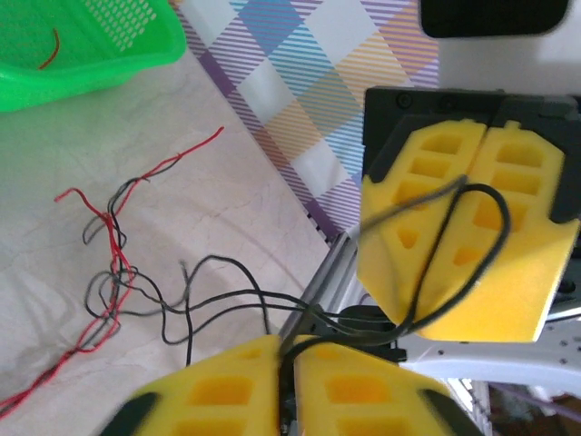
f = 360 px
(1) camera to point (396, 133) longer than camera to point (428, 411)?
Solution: yes
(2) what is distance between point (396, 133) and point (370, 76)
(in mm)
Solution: about 518 mm
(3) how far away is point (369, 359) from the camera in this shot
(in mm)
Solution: about 75 mm
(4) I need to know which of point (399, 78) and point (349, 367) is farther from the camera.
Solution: point (399, 78)
